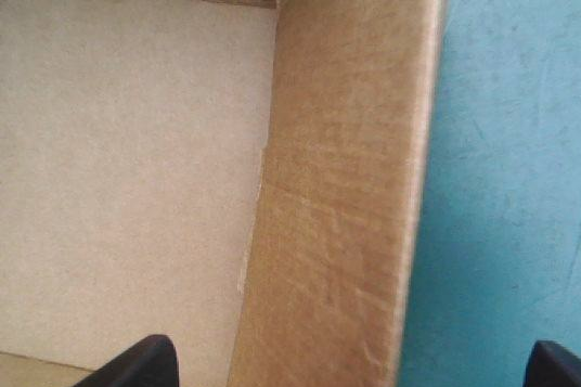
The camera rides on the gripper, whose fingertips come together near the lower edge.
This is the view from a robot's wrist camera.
How far am I from the teal-green cover @ (557, 224), measured at the fingertips?
a) 13 cm
b) 25 cm
c) 92 cm
d) 48 cm
a
